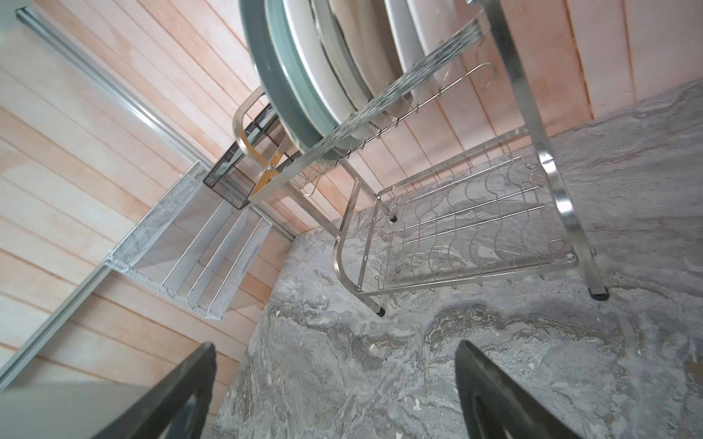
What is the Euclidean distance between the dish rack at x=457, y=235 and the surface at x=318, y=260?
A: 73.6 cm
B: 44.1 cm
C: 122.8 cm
B: 44.1 cm

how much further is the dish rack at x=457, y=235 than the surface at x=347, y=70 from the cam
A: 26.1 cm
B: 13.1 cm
A: 26.1 cm

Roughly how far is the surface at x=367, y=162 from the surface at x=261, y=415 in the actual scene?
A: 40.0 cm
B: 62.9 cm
B: 62.9 cm

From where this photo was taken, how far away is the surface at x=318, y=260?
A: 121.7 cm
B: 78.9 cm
B: 78.9 cm

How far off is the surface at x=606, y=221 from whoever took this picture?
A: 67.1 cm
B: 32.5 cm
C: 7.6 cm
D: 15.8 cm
B: 32.5 cm

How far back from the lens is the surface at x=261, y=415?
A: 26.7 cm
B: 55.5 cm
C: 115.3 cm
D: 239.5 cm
B: 55.5 cm

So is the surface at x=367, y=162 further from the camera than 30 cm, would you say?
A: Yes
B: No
A: Yes

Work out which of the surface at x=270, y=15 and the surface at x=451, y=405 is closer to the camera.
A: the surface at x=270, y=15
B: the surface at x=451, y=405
A: the surface at x=270, y=15

